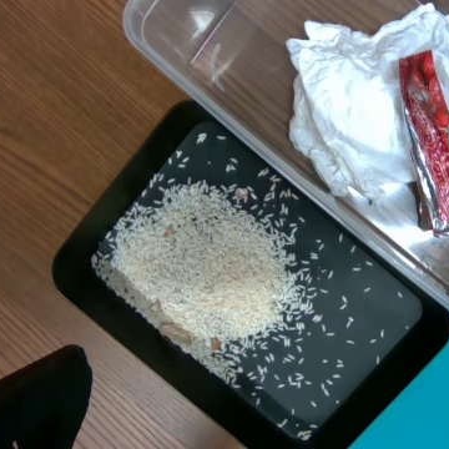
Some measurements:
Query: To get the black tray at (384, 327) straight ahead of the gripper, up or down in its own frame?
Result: down
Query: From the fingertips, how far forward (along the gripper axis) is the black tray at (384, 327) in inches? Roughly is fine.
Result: 8
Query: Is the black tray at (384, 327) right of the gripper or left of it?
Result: right
